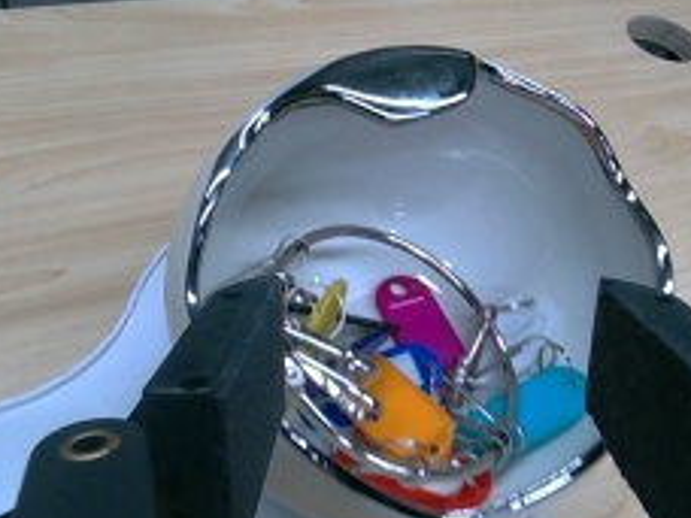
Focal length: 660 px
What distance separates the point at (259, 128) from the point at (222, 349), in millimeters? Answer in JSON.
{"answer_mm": 89}

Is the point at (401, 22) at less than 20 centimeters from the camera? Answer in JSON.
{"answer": false}

